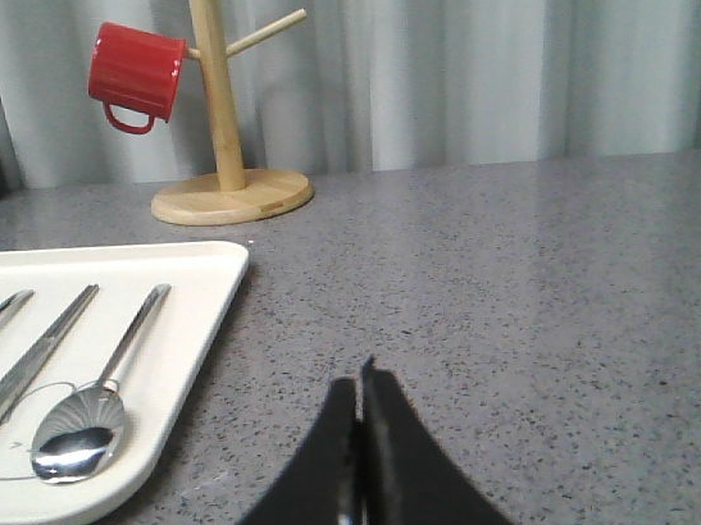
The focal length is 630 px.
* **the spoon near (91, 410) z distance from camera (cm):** 28.0
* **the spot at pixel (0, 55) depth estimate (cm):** 64.9
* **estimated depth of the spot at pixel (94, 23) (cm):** 64.1
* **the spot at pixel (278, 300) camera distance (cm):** 39.5
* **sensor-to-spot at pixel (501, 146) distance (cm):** 66.2
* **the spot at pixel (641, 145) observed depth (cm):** 65.4
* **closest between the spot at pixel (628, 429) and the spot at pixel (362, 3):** spot at pixel (628, 429)
